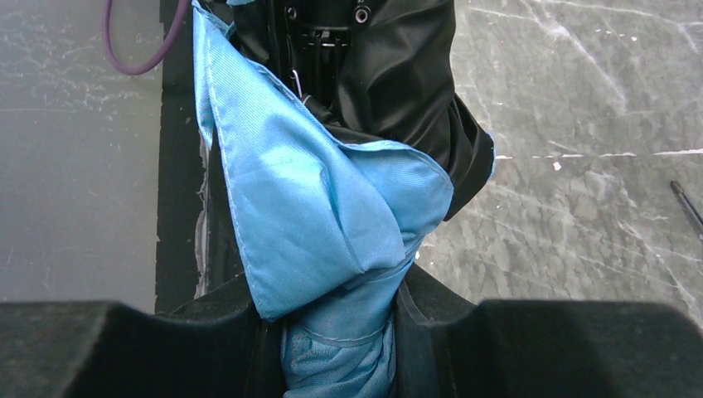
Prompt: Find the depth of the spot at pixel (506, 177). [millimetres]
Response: Approximately 314 mm.

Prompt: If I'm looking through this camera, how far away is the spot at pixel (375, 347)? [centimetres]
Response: Approximately 9.1 cm.

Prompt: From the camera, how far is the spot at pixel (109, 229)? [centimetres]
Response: Approximately 37.0 cm.

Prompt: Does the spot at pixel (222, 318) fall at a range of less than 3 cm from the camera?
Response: Nope.

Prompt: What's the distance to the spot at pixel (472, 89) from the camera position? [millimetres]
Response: Approximately 325 mm.

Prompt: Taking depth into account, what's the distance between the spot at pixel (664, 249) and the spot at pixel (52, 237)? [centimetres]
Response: Approximately 58.4 cm.

